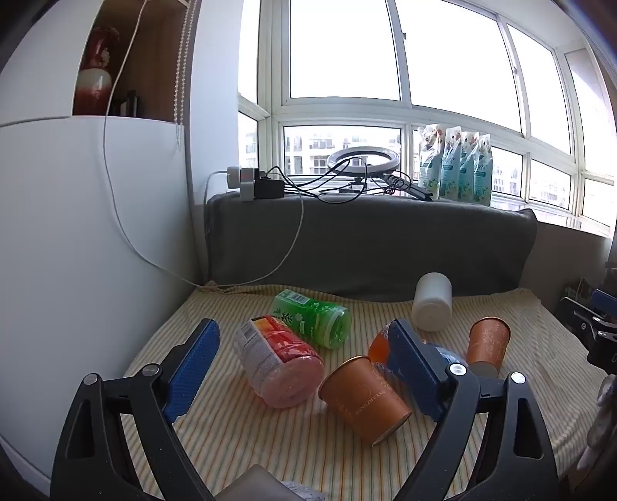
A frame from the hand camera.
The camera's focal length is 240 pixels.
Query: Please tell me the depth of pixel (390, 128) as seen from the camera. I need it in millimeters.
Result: Roughly 1064 mm
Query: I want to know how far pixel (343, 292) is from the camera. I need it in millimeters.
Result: Roughly 493 mm
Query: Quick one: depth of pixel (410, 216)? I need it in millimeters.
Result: Roughly 441 mm
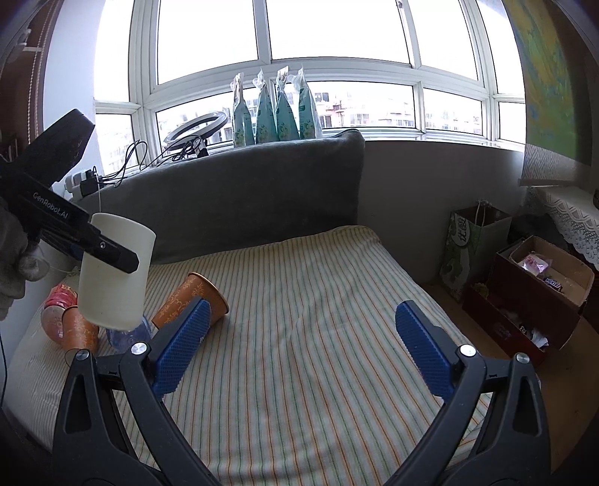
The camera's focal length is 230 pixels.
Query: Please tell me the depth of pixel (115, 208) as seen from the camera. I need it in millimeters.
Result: Roughly 411 mm
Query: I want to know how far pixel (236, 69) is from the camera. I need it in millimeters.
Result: Roughly 926 mm
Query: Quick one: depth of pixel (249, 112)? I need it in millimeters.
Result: Roughly 555 mm
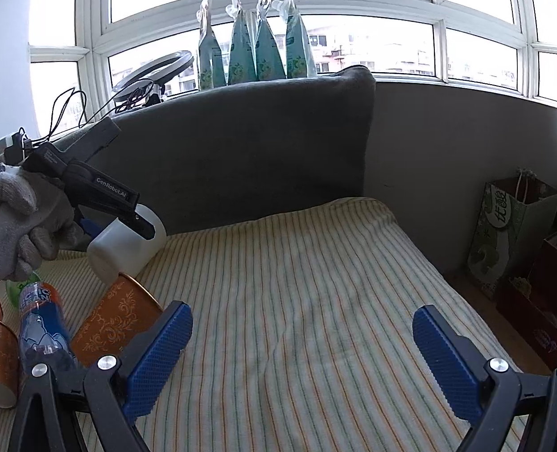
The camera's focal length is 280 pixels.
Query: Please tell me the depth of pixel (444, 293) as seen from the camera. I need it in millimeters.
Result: Roughly 215 mm
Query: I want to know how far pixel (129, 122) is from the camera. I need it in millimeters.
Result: Roughly 352 mm
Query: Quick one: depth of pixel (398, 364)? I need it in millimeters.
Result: Roughly 167 mm
